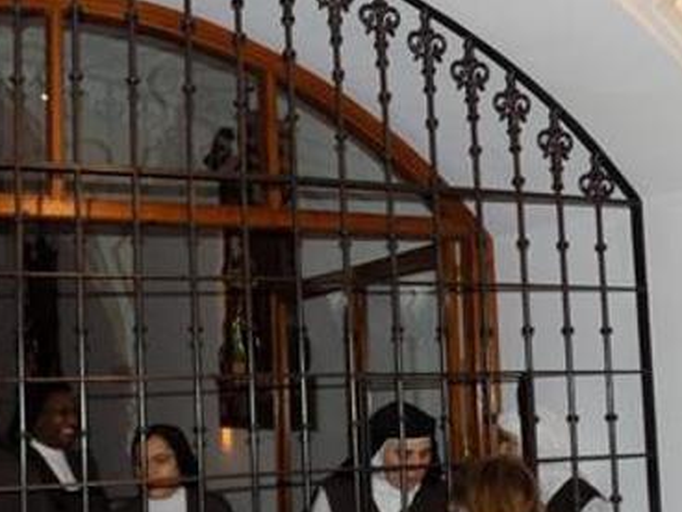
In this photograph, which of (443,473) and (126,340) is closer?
(443,473)

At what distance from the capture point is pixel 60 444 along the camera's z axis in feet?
11.6

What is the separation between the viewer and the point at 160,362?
536 centimetres

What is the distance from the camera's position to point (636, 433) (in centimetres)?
364

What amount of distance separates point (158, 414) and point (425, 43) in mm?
2596

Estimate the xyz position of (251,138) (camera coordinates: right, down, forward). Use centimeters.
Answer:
(-27, -35, 354)

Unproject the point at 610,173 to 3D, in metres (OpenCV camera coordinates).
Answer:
(0.77, -0.24, 3.60)

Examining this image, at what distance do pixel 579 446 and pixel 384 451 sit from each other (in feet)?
2.14

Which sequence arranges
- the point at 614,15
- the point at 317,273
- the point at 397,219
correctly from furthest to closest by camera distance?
the point at 317,273 → the point at 397,219 → the point at 614,15

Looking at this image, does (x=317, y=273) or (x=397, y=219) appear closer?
(x=397, y=219)

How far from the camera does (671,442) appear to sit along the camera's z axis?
11.6ft

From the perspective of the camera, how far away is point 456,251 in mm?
3865

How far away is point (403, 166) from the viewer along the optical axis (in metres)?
3.75

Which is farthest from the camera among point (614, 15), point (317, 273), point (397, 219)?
point (317, 273)

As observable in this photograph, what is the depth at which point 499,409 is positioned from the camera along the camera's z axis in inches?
150

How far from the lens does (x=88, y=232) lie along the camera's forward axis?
159 inches

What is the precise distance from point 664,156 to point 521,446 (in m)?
0.90

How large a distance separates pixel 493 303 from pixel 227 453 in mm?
1439

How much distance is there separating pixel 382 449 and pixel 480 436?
0.39m

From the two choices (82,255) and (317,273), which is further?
(317,273)

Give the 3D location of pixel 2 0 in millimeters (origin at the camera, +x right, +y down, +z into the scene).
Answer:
(-913, -693, 3112)

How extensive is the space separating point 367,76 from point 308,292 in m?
0.74

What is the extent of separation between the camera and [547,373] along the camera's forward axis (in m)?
3.26
